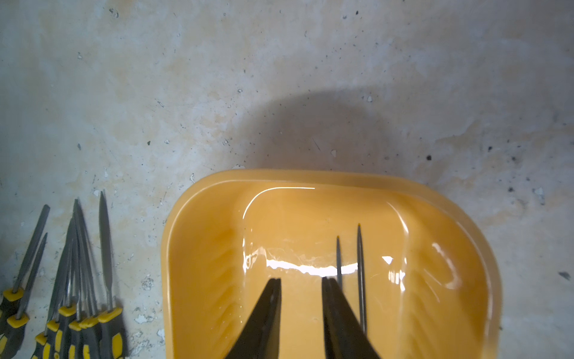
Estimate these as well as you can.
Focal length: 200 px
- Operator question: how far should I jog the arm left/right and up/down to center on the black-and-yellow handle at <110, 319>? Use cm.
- That's 19.0 centimeters left and 12.6 centimeters down.
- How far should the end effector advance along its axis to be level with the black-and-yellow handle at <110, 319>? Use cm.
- Estimated 5.8 centimeters.
